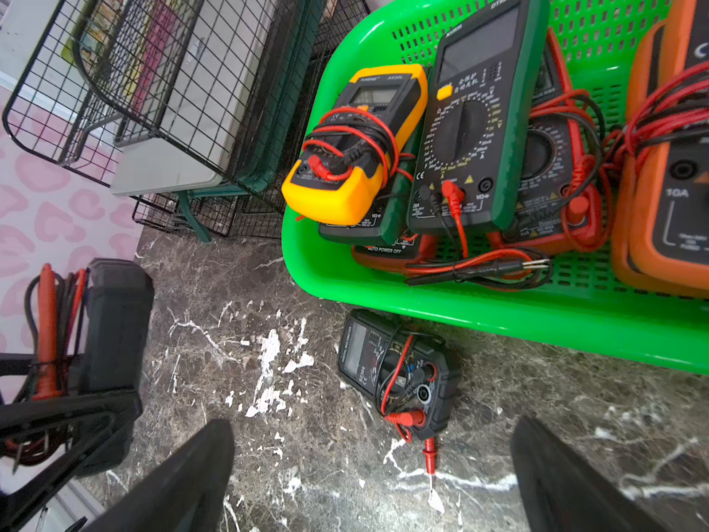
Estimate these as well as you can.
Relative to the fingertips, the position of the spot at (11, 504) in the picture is lower.
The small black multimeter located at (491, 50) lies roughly 248 millimeters from the fingertips.
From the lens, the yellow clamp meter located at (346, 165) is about 197 millimeters away.
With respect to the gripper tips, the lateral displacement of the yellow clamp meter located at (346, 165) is 18 millimeters to the left.
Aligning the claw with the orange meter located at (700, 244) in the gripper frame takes 149 millimeters to the right and 36 millimeters up.
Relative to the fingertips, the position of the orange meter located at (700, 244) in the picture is higher.
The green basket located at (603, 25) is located 325 millimeters from the end effector's fingertips.
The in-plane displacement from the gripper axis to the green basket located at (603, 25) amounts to 181 millimeters to the right and 142 millimeters up.
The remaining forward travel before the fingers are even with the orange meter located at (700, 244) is 64 millimeters.
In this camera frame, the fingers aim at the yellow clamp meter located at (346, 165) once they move up.
